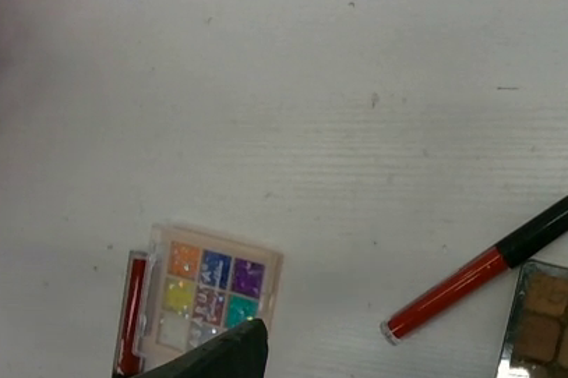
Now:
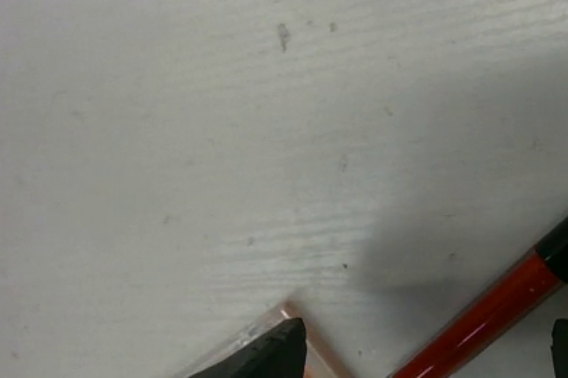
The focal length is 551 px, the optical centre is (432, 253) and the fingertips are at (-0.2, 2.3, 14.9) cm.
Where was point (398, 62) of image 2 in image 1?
[437, 125]
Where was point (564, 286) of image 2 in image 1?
[509, 271]
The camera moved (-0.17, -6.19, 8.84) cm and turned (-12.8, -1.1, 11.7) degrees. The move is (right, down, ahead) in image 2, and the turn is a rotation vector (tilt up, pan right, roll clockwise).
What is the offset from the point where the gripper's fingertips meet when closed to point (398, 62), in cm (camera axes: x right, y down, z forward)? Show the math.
Match in image 1: (437, 125)
Lens distortion: small
Corrected for the turn = (437, 125) rotated by (12.8, 1.1, -11.7) degrees = (407, -13)
Disparity in y = -13 - 62 = -75 px
Pixels from centre = -13 - 253 = -266 px
Depth = (focal length * move down - pixels from centre * move ahead) / disparity = (551 * (-6.19) - (-266) * 8.84) / (-75) = (-3410.69 - (-2351.44)) / (-75) = -1059.25 / (-75) = 14.1 cm
Right of the camera = (x - centre x) * depth / focal length = (398 - 432) * 14.1 / 551 = -0.9 cm
Down from the camera = (y - centre y) * depth / focal length = (62 - 253) * 14.1 / 551 = -4.9 cm
Offset = (right, down, depth) - fingertips = (-0.9, -4.9, 14.1) - (-0.2, 2.3, 14.9) = (-0.7, -7.2, -0.8) cm
Between the fingers? no
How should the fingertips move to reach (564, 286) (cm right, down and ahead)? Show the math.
Match in image 1: (509, 271)
Lens distortion: small
Corrected for the turn = (509, 271) rotated by (12.8, 1.1, -11.7) degrees = (511, 130)
Disparity in y = 130 - 286 = -156 px
Pixels from centre = 130 - 253 = -123 px
Depth = (focal length * move down - pixels from centre * move ahead) / disparity = (551 * (-6.19) - (-123) * 8.84) / (-156) = (-3410.69 - (-1087.32)) / (-156) = -2323.37 / (-156) = 14.9 cm
Right of the camera = (x - centre x) * depth / focal length = (564 - 432) * 14.9 / 551 = 3.6 cm
Down from the camera = (y - centre y) * depth / focal length = (286 - 253) * 14.9 / 551 = 0.9 cm
Offset = (right, down, depth) - fingertips = (3.6, 0.9, 14.9) - (-0.2, 2.3, 14.9) = (3.8, -1.4, 0.0) cm
Between the fingers? maybe
